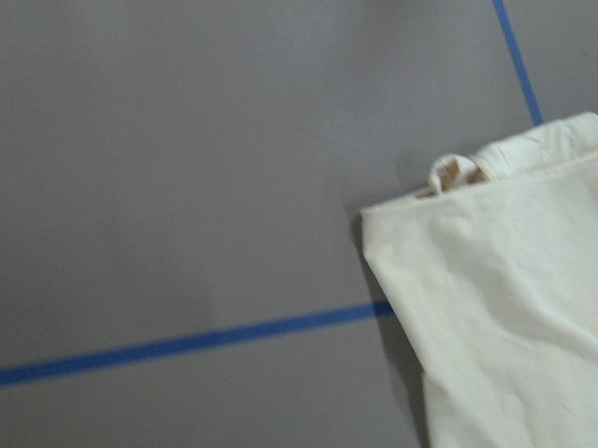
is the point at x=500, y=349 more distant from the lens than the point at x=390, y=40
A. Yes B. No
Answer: B
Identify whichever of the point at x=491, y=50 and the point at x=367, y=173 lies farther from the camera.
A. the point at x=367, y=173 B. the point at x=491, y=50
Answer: B
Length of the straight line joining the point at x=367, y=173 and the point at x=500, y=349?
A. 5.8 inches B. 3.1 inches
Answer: A
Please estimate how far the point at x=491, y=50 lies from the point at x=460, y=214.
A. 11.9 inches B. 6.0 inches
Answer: B
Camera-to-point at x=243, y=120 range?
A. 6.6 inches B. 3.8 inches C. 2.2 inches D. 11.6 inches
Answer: D
